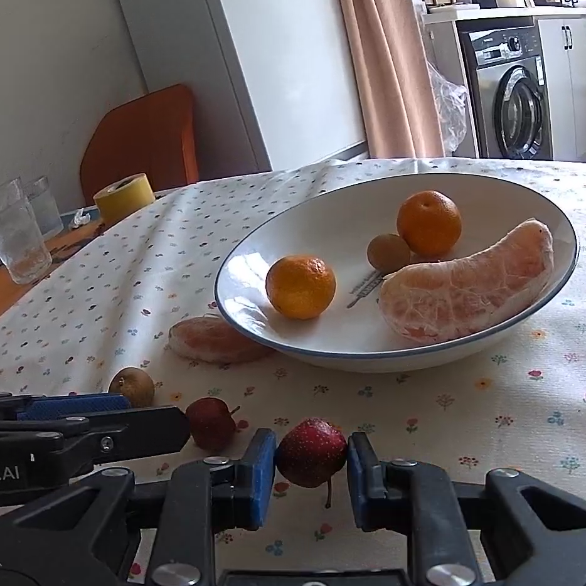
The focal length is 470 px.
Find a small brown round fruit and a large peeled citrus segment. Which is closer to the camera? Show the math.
Small brown round fruit: pixel (387, 253), depth ≈ 28.3 cm
Large peeled citrus segment: pixel (469, 290), depth ≈ 20.9 cm
Compare the depths: 20.9 < 28.3
Closer: large peeled citrus segment
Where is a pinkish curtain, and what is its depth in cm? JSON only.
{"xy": [381, 33], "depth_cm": 103.8}
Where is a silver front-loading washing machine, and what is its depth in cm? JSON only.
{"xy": [510, 96], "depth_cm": 153.2}
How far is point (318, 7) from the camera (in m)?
0.980
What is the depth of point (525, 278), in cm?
19.8
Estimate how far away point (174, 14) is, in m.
0.956
